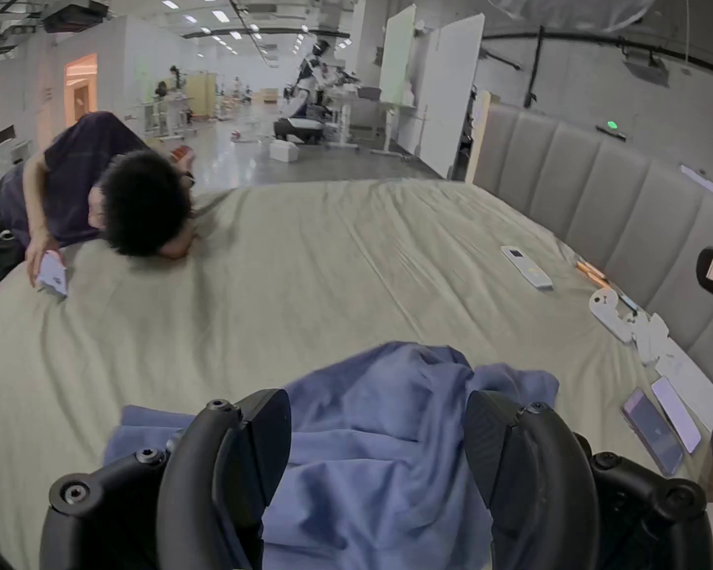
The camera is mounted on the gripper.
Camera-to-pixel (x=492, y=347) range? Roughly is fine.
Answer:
About 37 cm
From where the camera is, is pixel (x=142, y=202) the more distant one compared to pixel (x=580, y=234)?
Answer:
No
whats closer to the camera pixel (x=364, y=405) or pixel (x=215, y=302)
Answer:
Pixel (x=364, y=405)
